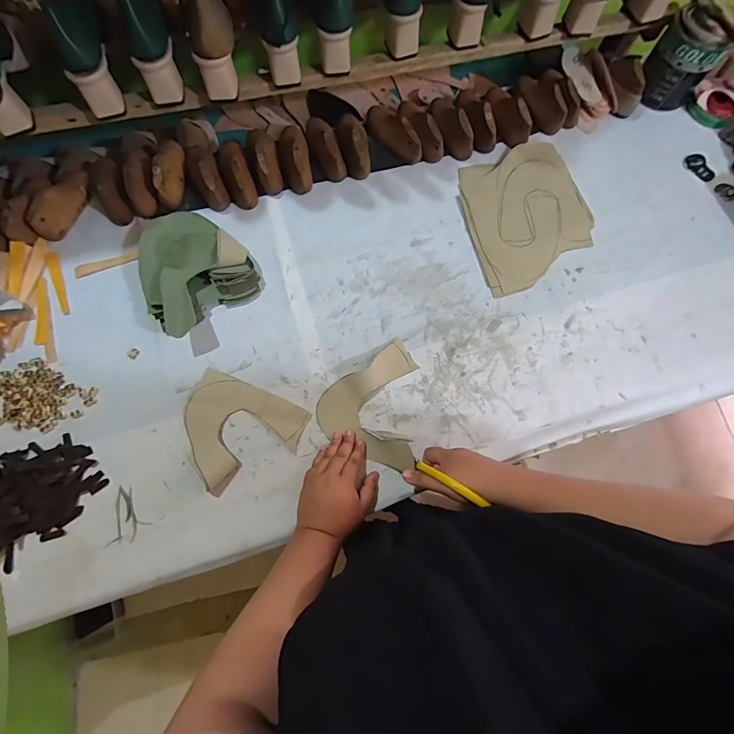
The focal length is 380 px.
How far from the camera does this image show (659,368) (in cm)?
61.2

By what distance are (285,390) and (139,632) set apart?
110.7 centimetres

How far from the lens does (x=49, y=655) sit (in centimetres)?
118.4

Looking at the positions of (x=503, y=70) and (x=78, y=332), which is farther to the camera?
(x=503, y=70)

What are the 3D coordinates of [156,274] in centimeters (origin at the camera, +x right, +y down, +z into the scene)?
(-33.1, -14.5, 60.1)

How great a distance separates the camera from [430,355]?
0.620 meters

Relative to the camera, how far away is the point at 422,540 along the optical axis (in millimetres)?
313

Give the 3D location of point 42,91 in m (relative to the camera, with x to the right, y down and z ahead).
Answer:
(-0.729, -0.620, 0.860)

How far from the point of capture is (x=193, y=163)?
66.1 cm

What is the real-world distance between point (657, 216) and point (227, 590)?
58.06 inches

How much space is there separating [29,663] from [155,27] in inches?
64.53

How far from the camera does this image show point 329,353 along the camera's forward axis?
621 mm

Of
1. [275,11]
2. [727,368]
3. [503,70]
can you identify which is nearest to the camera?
[275,11]

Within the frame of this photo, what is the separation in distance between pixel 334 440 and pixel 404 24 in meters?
0.652

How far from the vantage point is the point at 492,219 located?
674 mm

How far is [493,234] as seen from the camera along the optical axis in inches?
26.32

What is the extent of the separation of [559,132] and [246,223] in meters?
0.619

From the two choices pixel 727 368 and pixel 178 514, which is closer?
pixel 178 514

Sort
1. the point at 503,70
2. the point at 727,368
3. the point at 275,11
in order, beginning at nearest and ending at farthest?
the point at 275,11 < the point at 727,368 < the point at 503,70

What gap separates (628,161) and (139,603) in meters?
1.685

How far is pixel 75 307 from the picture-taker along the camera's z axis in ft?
2.082

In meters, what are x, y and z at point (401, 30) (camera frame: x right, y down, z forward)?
(0.054, -0.530, 0.602)

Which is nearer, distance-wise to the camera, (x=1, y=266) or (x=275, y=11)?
(x=275, y=11)
